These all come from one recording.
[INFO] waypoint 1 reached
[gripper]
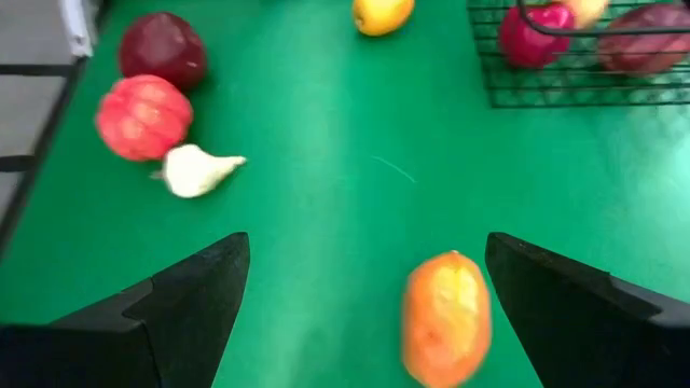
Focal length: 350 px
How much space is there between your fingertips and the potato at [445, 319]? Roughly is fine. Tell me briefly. Distance from the claw tips to the potato at [445, 319] is estimated at 6 inches.
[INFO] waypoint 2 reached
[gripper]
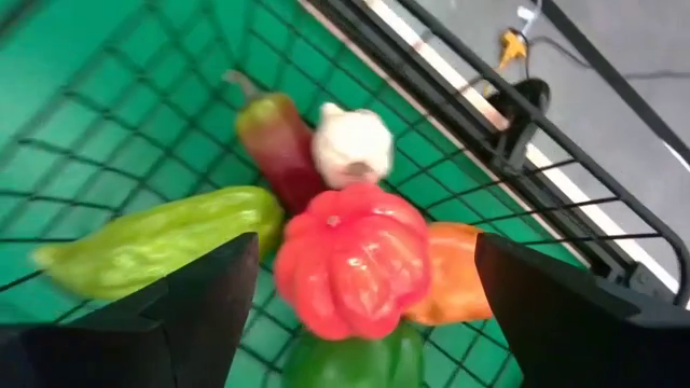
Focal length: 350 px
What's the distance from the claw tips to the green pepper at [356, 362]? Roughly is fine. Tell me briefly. The separation between the fingertips and the green pepper at [356, 362] measures 4 inches.
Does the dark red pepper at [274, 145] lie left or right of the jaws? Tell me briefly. With the gripper as reference, the dark red pepper at [274, 145] sits to the left.
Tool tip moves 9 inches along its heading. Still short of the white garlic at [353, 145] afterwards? No.
